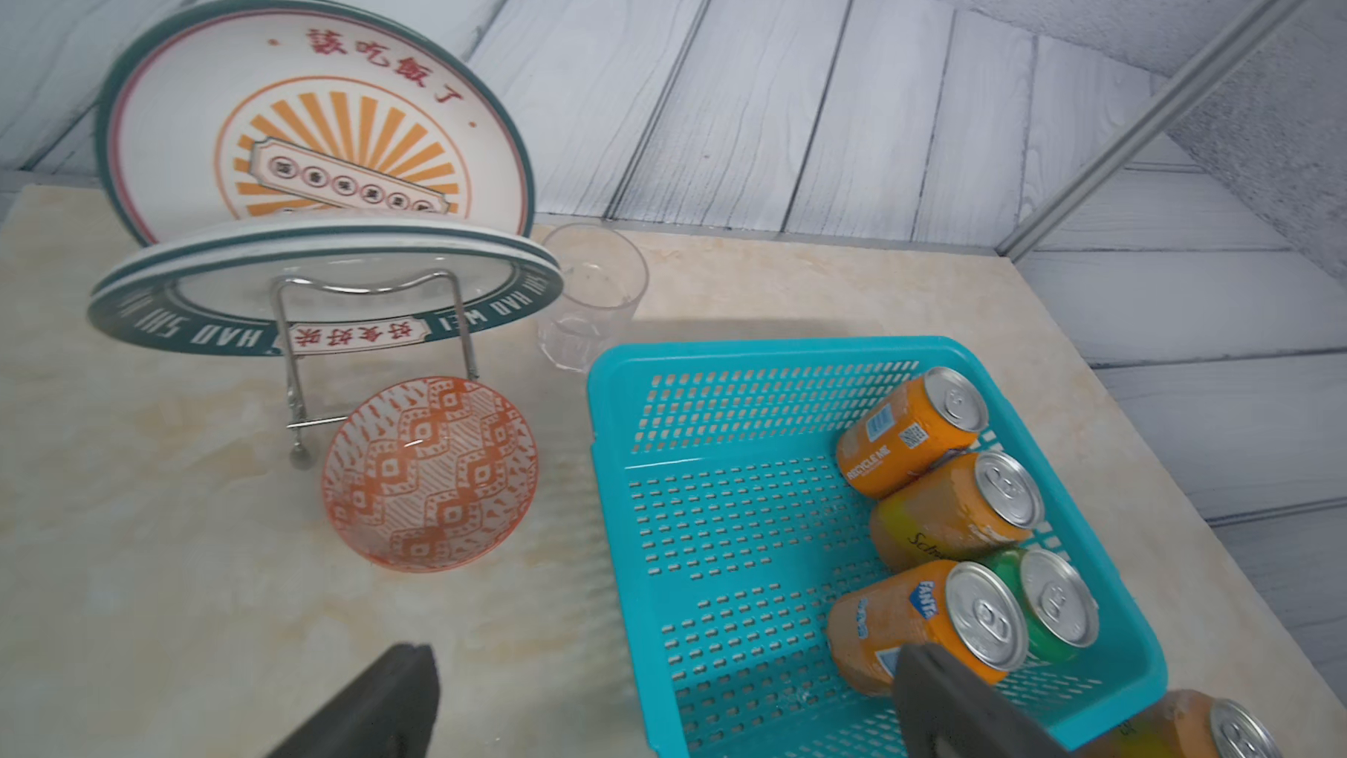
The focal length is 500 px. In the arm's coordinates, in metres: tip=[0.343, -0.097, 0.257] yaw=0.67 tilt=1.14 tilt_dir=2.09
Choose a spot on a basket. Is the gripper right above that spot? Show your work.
Basket: pixel (735, 516)
Going straight down, the gripper lands at: (520, 734)
Error right in the picture ≈ 0.148 m
Error up in the picture ≈ 0.135 m
Picture right, in the arm's axes = (cos(yaw), sin(yaw)) = (cos(0.67), sin(0.67)) = (0.784, 0.621)
Picture up, in the arm's axes = (-sin(yaw), cos(yaw)) = (-0.621, 0.784)
Move = error right × picture right + error up × picture up = 0.148 × (0.784, 0.621) + 0.135 × (-0.621, 0.784) = (0.032, 0.198) m
New position = tip + move = (0.343, -0.097) + (0.032, 0.198) = (0.375, 0.101) m
Length of the move = √(0.032² + 0.198²) = 0.201 m
Lined up (within 0.02 m)? 0.201 ≥ 0.02, so no
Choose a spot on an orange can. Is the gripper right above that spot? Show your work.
Orange can: pixel (928, 420)
Going straight down, the gripper lands at: (520, 734)
Error right in the picture ≈ 0.255 m
Error up in the picture ≈ 0.175 m
Picture right, in the arm's axes = (cos(yaw), sin(yaw)) = (cos(0.67), sin(0.67)) = (0.784, 0.621)
Picture up, in the arm's axes = (-sin(yaw), cos(yaw)) = (-0.621, 0.784)
Move = error right × picture right + error up × picture up = 0.255 × (0.784, 0.621) + 0.175 × (-0.621, 0.784) = (0.091, 0.296) m
New position = tip + move = (0.343, -0.097) + (0.091, 0.296) = (0.434, 0.199) m
Length of the move = √(0.091² + 0.296²) = 0.310 m
Lined up (within 0.02 m)? 0.310 ≥ 0.02, so no
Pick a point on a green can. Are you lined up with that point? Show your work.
Green can: pixel (1057, 606)
Going straight down, the gripper lands at: (520, 734)
Error right in the picture ≈ 0.299 m
Error up in the picture ≈ 0.057 m
Picture right, in the arm's axes = (cos(yaw), sin(yaw)) = (cos(0.67), sin(0.67)) = (0.784, 0.621)
Picture up, in the arm's axes = (-sin(yaw), cos(yaw)) = (-0.621, 0.784)
Move = error right × picture right + error up × picture up = 0.299 × (0.784, 0.621) + 0.057 × (-0.621, 0.784) = (0.199, 0.230) m
New position = tip + move = (0.343, -0.097) + (0.199, 0.230) = (0.542, 0.133) m
Length of the move = √(0.199² + 0.230²) = 0.304 m
Lined up (within 0.02 m)? 0.304 ≥ 0.02, so no
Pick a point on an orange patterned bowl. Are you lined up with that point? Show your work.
Orange patterned bowl: pixel (433, 464)
Going straight down, the gripper lands at: (520, 734)
Error right in the picture ≈ -0.079 m
Error up in the picture ≈ 0.139 m
Picture right, in the arm's axes = (cos(yaw), sin(yaw)) = (cos(0.67), sin(0.67)) = (0.784, 0.621)
Picture up, in the arm's axes = (-sin(yaw), cos(yaw)) = (-0.621, 0.784)
Move = error right × picture right + error up × picture up = -0.079 × (0.784, 0.621) + 0.139 × (-0.621, 0.784) = (-0.148, 0.060) m
New position = tip + move = (0.343, -0.097) + (-0.148, 0.060) = (0.195, -0.037) m
Length of the move = √((-0.148)² + 0.060²) = 0.160 m
Lined up (within 0.02 m)? 0.160 ≥ 0.02, so no
